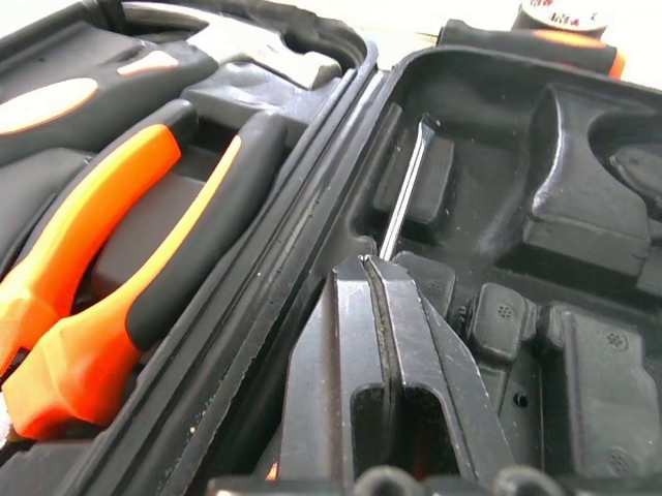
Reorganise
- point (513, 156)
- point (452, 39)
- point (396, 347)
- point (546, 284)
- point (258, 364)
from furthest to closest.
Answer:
1. point (452, 39)
2. point (513, 156)
3. point (546, 284)
4. point (258, 364)
5. point (396, 347)

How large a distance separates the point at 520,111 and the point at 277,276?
0.439 feet

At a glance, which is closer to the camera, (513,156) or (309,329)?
(309,329)

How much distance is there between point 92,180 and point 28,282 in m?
0.034

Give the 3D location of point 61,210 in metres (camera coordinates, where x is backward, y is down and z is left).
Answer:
(-0.109, -0.011, 0.073)

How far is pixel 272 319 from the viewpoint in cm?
9.5

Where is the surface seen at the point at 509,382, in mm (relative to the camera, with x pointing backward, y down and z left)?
(-100, 33, -44)

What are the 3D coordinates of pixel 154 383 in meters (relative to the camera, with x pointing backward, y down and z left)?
(-0.083, 0.028, 0.036)

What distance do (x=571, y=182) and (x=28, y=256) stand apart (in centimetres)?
15.8

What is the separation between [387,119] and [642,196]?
9.3 centimetres

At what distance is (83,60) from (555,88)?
7.63 inches

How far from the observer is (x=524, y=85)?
6.71 inches

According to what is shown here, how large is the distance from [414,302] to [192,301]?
0.051 m

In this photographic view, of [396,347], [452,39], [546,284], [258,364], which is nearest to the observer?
[396,347]

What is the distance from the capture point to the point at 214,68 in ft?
0.534

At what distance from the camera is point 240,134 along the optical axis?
12.9cm

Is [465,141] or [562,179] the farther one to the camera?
[465,141]

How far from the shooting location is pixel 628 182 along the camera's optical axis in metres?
0.142

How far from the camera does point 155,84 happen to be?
5.93 inches

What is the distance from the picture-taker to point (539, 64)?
169 mm

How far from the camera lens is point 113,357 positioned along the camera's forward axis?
88 millimetres

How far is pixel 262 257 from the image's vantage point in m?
0.103

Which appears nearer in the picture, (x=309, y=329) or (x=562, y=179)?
(x=309, y=329)
